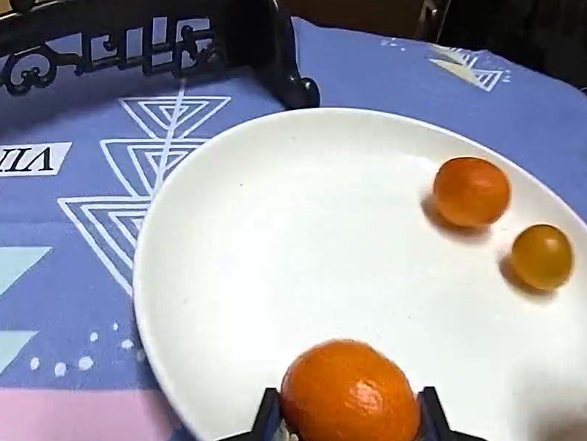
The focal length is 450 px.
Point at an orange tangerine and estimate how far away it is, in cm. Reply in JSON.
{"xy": [470, 191], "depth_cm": 24.3}
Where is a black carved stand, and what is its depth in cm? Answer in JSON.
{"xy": [15, 73], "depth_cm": 20.7}
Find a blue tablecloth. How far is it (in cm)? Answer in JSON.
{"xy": [15, 322], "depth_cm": 16.5}
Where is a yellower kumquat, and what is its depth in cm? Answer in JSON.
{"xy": [540, 256], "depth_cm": 23.0}
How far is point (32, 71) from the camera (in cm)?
21.3
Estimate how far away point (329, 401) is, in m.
0.10
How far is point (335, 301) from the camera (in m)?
0.21
